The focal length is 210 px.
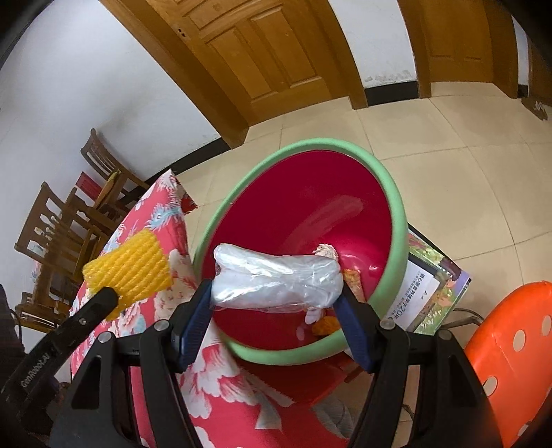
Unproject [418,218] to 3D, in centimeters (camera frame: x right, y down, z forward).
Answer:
(50.8, -3.7, 62.1)

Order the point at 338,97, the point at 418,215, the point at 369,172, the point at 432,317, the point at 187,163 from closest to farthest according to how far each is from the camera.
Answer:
1. the point at 369,172
2. the point at 432,317
3. the point at 418,215
4. the point at 338,97
5. the point at 187,163

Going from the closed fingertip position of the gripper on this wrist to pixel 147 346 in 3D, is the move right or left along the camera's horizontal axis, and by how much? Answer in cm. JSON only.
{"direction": "left", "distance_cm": 4.7}

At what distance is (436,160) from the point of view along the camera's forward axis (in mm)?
672

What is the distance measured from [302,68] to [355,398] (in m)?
1.604

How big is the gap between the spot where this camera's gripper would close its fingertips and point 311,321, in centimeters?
26.7

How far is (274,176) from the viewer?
28.7cm

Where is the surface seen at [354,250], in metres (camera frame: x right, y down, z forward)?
(0.155, 0.041, 0.387)

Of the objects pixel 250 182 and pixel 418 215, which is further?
pixel 418 215

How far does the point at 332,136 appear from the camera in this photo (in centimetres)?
103.1

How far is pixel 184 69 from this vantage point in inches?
36.64

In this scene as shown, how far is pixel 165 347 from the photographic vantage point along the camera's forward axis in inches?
2.53

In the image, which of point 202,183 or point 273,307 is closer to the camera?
point 273,307

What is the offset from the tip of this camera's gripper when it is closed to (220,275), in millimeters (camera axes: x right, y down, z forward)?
(-30, -11, -18)

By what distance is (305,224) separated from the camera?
365 mm

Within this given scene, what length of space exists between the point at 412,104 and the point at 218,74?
123.3 centimetres

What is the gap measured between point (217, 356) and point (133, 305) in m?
0.168

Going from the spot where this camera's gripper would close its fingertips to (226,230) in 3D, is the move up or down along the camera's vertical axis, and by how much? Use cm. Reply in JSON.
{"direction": "up", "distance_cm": 3.5}

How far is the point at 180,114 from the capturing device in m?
1.201

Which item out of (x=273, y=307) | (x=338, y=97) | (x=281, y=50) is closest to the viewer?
(x=273, y=307)

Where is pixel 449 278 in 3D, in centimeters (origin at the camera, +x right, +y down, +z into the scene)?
(32.2, 9.1, 28.1)

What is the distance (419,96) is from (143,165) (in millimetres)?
2214

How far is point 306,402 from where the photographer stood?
0.161m

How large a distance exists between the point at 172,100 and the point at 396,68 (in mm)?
1381

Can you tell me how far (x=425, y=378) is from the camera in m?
0.050

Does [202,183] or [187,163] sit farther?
[187,163]

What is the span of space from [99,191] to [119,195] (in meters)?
0.329
